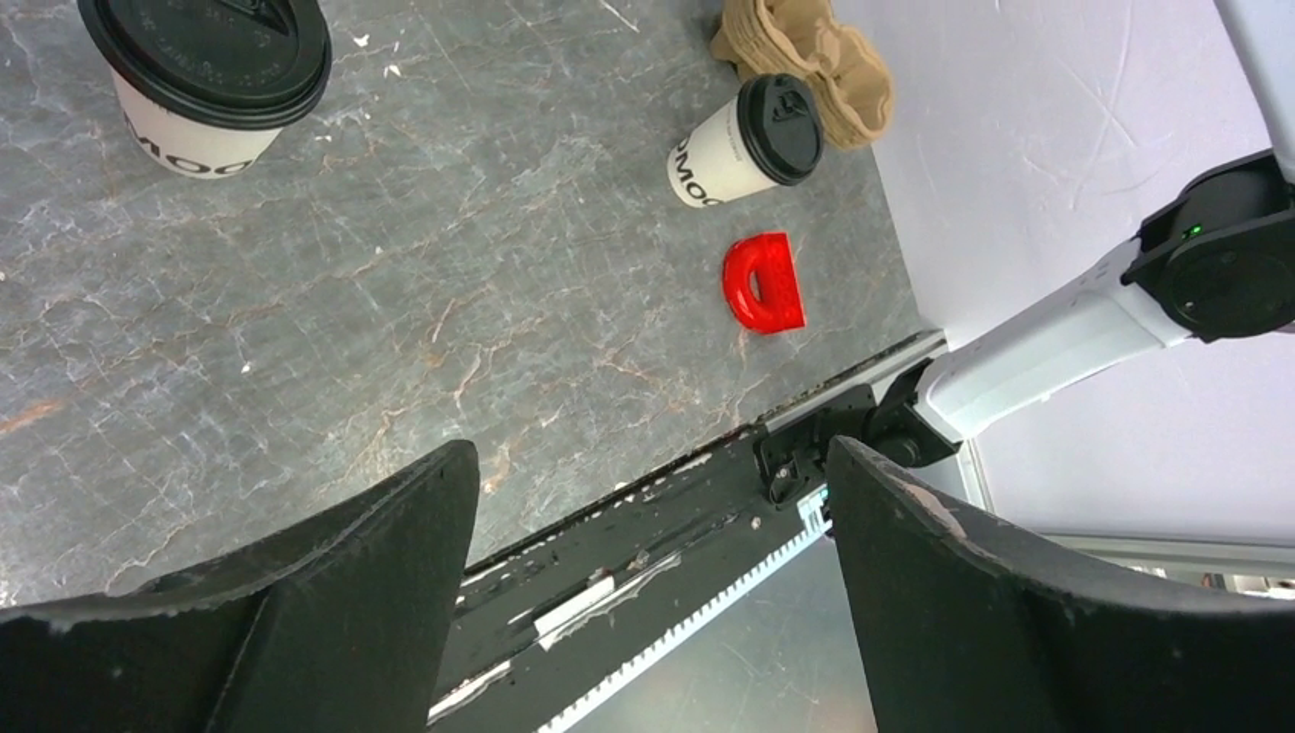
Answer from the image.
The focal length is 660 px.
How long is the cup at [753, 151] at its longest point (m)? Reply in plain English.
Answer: The estimated length of the cup at [753, 151] is 0.132 m.
